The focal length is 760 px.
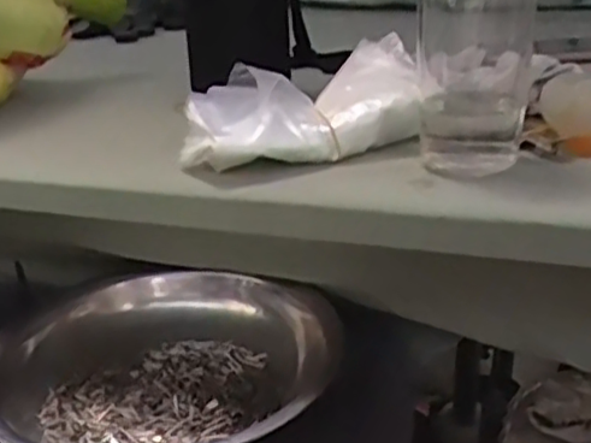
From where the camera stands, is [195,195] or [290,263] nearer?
[195,195]

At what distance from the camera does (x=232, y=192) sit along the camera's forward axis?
19.00 inches

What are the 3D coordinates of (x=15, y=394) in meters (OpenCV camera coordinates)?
(-0.202, 0.124, 0.542)

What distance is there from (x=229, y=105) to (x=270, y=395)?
220 mm

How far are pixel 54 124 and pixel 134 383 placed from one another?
0.230 metres

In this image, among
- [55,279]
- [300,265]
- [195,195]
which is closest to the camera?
[195,195]

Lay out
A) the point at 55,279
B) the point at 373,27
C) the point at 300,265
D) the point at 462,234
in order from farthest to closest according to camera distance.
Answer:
the point at 373,27 > the point at 55,279 > the point at 300,265 > the point at 462,234

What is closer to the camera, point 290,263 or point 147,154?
point 147,154

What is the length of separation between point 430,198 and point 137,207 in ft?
0.630

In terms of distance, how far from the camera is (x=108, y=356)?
1.980 ft

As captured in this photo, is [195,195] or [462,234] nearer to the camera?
[462,234]

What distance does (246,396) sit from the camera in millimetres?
571

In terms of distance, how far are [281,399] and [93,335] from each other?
6.05 inches

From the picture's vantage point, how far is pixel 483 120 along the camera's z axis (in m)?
0.486

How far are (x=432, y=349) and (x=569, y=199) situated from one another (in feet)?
0.894

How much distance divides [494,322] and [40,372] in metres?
0.346

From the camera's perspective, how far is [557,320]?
0.570 meters

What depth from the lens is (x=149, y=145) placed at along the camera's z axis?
54.9 cm

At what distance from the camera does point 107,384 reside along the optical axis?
59.0cm

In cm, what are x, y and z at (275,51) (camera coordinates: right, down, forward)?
(-1.8, -15.3, 68.3)

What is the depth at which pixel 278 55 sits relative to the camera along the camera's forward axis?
68.2cm

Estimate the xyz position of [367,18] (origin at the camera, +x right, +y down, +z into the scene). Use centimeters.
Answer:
(10.3, -29.0, 109.1)

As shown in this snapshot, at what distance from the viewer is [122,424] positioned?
0.543 meters
